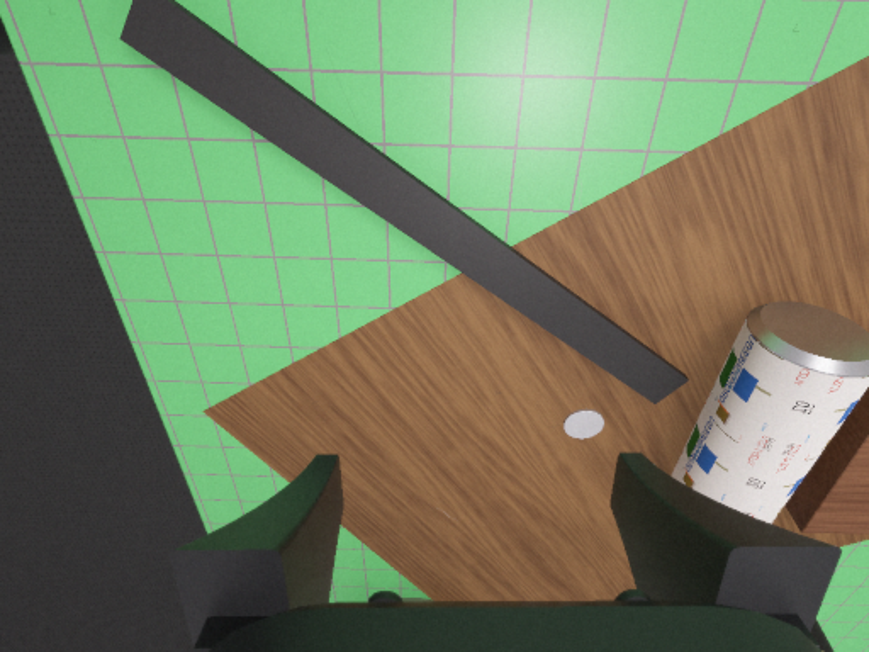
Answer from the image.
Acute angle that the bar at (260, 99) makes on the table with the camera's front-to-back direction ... 55 deg
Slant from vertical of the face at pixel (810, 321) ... 0 deg
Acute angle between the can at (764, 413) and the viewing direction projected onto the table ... 0 deg
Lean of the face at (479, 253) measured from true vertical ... 90 deg
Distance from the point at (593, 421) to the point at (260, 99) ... 23.5 cm
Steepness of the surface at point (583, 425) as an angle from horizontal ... 0 deg
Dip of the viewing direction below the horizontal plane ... 54 deg
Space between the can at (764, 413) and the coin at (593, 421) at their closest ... 4.5 cm
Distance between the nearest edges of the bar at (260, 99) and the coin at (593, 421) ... 2.6 cm
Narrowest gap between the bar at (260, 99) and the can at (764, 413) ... 1.1 cm
